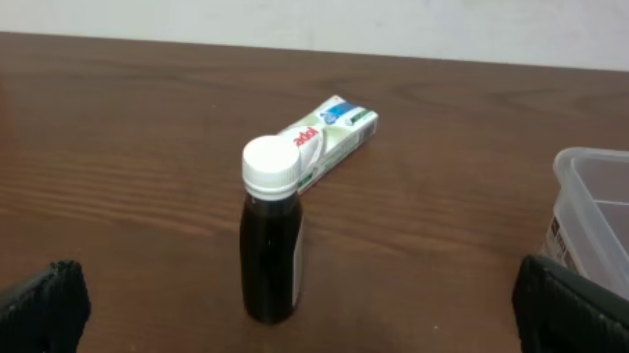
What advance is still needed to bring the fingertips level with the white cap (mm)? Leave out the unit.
122
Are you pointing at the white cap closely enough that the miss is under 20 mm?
nope
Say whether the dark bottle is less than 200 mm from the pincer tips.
yep
